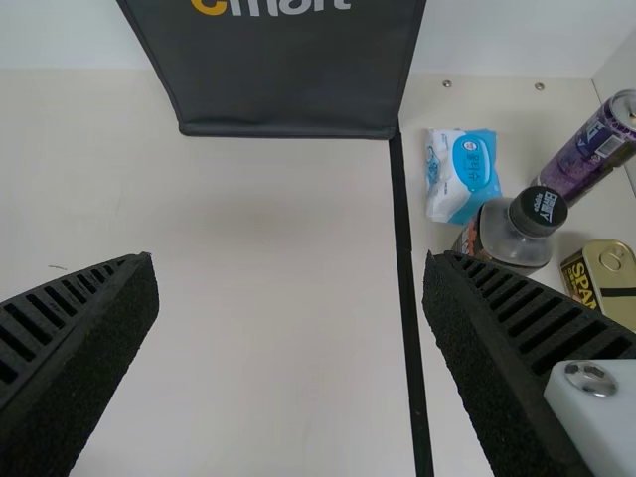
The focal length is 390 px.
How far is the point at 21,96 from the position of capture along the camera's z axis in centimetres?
57.3

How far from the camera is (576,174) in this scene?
436 mm

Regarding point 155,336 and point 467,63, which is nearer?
point 155,336

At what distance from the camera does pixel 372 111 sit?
1.678 ft

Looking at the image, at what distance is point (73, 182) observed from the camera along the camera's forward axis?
0.510 m

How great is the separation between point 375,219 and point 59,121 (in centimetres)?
47.0

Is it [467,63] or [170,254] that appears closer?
[170,254]

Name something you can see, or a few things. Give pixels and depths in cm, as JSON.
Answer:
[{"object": "yellow-and-black tin", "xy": [602, 284], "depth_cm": 41.6}, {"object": "black-capped bottle", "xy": [502, 239], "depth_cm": 33.9}, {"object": "purple can", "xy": [585, 153], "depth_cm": 41.6}, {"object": "white-and-blue packet", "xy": [461, 174], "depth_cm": 45.9}]

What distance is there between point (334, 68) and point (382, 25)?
2.85 inches

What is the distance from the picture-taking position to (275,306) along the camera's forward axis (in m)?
0.443

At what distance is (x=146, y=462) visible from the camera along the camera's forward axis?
14.78 inches

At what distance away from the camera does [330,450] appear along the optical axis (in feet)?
1.254

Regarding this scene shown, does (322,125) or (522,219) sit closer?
(522,219)

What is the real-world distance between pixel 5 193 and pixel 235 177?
298 millimetres

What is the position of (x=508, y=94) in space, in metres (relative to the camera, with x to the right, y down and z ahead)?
(0.289, -0.218, 0.590)

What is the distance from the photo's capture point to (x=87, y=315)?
0.082 metres

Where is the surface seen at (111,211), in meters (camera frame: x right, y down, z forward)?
(-0.263, -0.034, 0.493)

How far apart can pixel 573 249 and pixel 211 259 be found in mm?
448
